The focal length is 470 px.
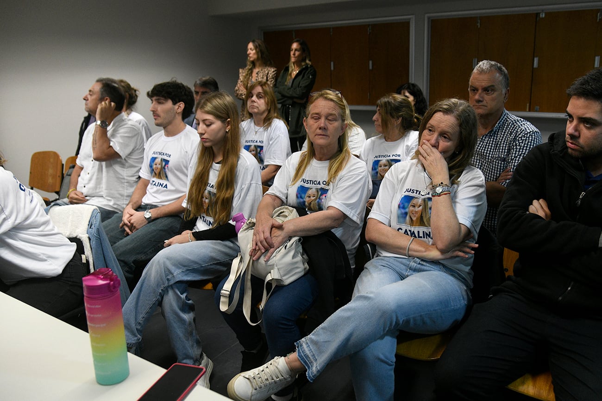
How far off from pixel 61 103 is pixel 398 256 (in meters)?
4.98

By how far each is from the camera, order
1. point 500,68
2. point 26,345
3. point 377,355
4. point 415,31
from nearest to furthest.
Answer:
1. point 26,345
2. point 377,355
3. point 500,68
4. point 415,31

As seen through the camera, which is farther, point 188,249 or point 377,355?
point 188,249

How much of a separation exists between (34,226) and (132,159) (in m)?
1.51

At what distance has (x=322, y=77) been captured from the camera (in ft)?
22.9

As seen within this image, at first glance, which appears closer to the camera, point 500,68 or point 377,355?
point 377,355

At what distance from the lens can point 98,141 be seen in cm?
322

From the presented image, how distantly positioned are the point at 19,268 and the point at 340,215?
1324 millimetres

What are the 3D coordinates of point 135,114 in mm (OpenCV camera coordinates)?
(-1265, -664, 3564)

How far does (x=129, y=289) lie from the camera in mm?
2826

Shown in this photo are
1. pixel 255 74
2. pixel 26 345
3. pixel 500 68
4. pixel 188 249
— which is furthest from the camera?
pixel 255 74

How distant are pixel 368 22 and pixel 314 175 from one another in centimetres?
484

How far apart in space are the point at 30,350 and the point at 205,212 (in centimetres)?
134

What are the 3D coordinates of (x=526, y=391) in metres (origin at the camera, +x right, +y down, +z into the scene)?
(0.71, 0.61, 1.47)

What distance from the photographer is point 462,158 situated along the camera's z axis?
1946 mm

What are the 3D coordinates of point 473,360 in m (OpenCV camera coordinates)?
(0.56, 0.52, 1.50)

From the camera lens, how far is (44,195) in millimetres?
5574

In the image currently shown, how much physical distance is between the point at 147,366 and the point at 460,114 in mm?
1513

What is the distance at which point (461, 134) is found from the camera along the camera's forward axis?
194 centimetres

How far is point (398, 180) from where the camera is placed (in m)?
2.04

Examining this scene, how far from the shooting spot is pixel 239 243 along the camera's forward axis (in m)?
2.06

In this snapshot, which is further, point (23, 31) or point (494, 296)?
point (23, 31)

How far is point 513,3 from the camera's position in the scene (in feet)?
17.4
